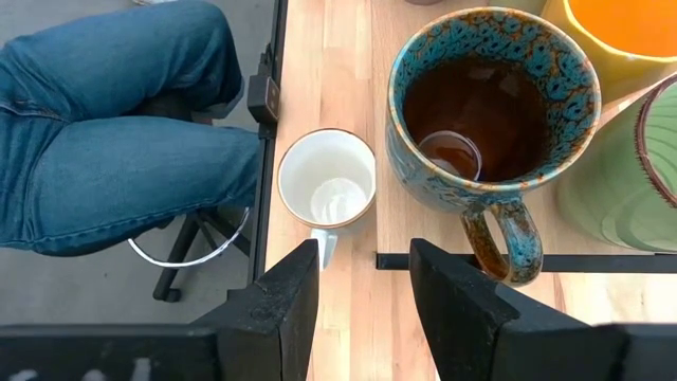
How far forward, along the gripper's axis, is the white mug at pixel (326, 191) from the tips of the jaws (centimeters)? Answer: 19.8 centimeters
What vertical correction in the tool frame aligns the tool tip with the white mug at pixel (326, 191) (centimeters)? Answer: 5.4 centimeters down
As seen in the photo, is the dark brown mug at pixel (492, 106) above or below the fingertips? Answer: Above
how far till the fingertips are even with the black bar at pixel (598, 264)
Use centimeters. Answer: 9.5 centimeters
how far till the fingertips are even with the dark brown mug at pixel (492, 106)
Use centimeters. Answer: 13.4 centimeters
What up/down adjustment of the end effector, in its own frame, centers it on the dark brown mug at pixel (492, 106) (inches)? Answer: 1.2 inches up
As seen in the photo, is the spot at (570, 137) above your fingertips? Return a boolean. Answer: True
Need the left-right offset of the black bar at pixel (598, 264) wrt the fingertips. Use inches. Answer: 6.3 inches to the right
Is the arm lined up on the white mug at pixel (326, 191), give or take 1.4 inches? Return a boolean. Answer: False
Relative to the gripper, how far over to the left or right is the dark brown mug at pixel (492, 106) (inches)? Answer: 3.6 inches to the right
